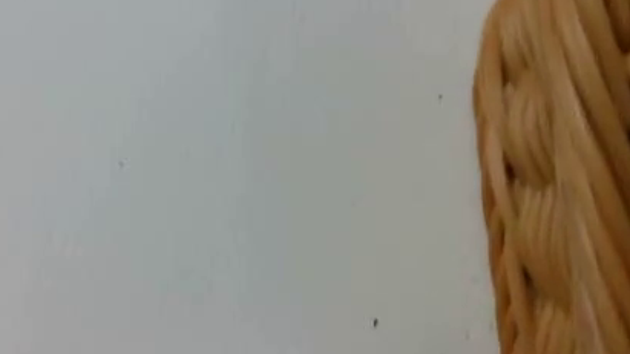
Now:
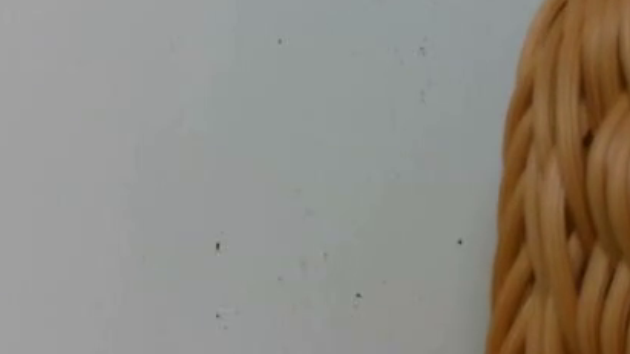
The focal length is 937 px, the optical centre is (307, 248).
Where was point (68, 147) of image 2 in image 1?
[266, 219]
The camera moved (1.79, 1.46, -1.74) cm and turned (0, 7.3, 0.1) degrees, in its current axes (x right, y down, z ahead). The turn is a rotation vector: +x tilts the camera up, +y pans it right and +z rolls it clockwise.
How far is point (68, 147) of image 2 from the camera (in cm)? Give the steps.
Match in image 1: (266, 219)
Lens distortion: small
Without the rotation = (266, 219) rotated by (0, -7.3, -0.1) degrees = (145, 219)
Disparity in x = 145 - 68 = 77 px
Pixels from centre = 145 - 307 = -162 px
Depth = (focal length * move right - pixels from centre * move ahead) / disparity = (937 * 1.79 - (-162) * (-1.74)) / 77 = (1677.23 - 281.88) / 77 = 1395.35 / 77 = 18.1 cm
